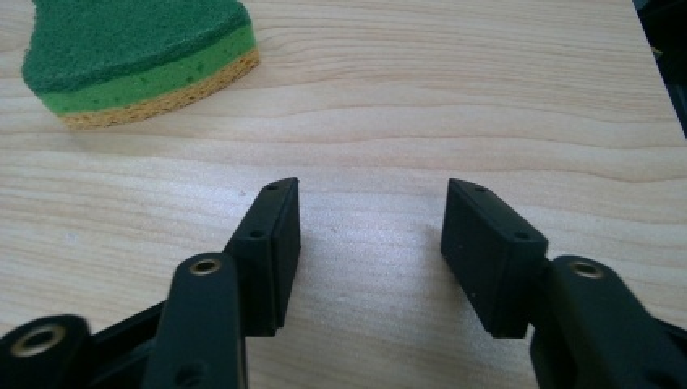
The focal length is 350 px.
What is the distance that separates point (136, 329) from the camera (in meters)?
0.061

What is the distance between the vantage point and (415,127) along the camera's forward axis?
0.452ft

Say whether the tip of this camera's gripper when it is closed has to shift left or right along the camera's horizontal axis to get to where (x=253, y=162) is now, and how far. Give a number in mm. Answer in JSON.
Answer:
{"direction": "left", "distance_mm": 41}

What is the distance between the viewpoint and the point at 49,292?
104 mm

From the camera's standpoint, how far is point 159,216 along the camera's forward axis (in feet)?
0.384

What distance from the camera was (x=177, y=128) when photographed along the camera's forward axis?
0.445ft

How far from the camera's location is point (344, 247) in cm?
11.3

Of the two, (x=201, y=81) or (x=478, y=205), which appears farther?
(x=201, y=81)

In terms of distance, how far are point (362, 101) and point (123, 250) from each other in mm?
101

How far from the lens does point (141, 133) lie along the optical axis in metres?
0.134

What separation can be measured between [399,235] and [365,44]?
9.5 cm

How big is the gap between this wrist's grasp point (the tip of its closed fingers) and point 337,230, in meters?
0.012

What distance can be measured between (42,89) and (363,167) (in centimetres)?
11.0

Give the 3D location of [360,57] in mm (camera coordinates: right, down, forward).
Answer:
(8, -61, 157)

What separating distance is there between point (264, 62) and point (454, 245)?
115 millimetres

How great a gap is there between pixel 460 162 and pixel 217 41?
10.0 centimetres

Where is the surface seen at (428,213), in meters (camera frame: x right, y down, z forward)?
(0.029, 0.006, 0.119)

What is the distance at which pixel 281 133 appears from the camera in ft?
0.443

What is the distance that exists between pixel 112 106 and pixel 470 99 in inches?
5.44

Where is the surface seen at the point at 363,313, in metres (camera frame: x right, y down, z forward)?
(0.006, 0.035, 0.102)

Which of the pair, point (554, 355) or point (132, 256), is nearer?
point (554, 355)

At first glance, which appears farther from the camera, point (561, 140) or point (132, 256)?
point (561, 140)

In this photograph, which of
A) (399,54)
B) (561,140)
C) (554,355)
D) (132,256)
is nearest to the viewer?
(554,355)

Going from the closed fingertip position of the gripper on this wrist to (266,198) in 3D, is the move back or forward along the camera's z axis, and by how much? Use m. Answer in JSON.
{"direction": "back", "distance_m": 0.027}

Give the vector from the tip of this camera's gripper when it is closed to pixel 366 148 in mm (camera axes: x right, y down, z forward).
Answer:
(0, -24, 20)

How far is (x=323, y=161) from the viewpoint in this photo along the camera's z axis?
129mm

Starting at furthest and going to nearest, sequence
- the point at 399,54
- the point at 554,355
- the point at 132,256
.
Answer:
1. the point at 399,54
2. the point at 132,256
3. the point at 554,355
